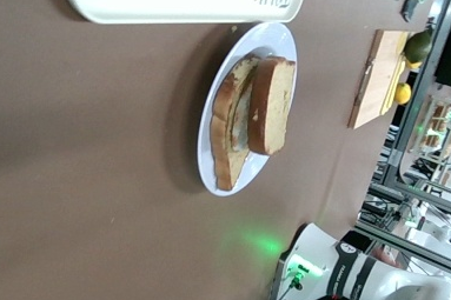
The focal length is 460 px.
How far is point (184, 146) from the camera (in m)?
0.52
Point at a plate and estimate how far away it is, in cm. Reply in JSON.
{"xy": [270, 39], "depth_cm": 53.7}
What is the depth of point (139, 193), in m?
0.48
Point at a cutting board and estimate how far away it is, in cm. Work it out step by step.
Position in the image: (384, 67)
Edges: (369, 120), (396, 30)
Size in the image = √((396 − 369)² + (120 − 30)²) = 94 px
True size ≈ 23.5 cm
Depth = focal length × true size / size in the image = 460 × 23.5 / 94 = 115.0 cm
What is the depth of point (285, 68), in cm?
51.9
